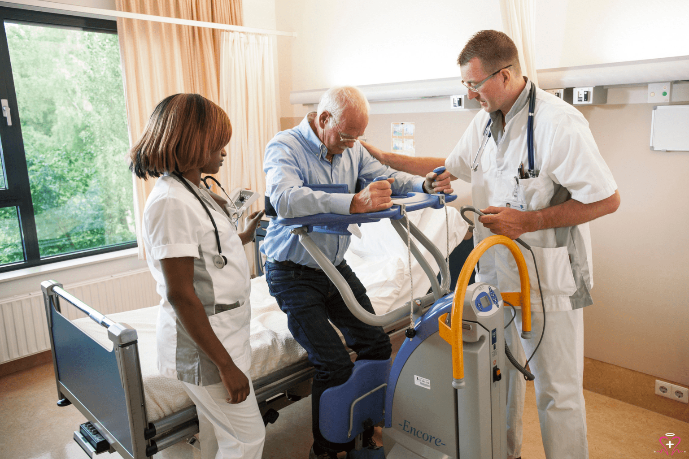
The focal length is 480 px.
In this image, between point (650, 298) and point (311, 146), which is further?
point (650, 298)

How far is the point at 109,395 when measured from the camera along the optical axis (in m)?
1.81

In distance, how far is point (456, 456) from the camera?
1.65m

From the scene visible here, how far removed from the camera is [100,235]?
3908 millimetres

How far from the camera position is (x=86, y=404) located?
203cm

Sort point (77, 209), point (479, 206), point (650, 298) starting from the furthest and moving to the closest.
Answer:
point (77, 209) → point (650, 298) → point (479, 206)

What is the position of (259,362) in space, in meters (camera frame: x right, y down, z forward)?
(-0.37, 0.57, 2.04)

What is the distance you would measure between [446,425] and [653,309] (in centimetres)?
162

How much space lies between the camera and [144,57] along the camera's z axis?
354 centimetres

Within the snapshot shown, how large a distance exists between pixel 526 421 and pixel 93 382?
216cm

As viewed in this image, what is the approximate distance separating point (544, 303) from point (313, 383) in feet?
3.15

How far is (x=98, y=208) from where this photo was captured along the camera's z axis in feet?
12.7

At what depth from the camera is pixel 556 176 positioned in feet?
5.71

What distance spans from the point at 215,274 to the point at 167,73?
2.82m

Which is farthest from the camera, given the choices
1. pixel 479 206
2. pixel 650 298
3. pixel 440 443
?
pixel 650 298

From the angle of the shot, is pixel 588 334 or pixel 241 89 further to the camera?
pixel 241 89

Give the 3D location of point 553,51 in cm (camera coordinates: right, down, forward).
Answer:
(121, -103, 276)

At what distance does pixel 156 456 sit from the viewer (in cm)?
240

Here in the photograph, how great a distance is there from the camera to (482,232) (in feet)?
6.61

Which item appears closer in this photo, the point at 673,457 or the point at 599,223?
the point at 673,457

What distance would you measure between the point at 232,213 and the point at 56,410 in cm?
201

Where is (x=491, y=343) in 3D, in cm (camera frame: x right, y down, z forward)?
(50, 38, 161)

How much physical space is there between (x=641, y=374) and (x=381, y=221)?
1.74 m
